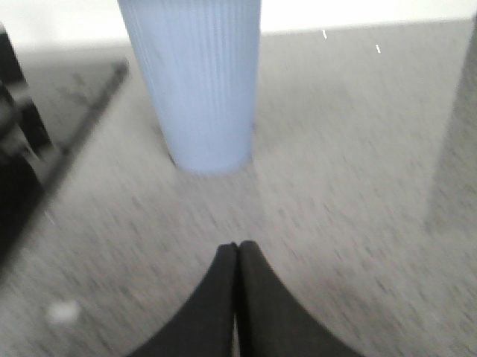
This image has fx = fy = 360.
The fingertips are 4.6 cm off the counter.
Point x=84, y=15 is 4.4 cm above the counter.
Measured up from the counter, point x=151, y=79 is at 6.9 cm.
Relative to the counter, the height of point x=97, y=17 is 4.1 cm.
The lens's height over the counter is 13.8 cm.
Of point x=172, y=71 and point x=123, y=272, point x=123, y=272 is lower.
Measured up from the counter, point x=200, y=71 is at 7.5 cm.
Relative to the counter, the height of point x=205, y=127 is 4.0 cm.
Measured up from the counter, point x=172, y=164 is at 0.0 cm.
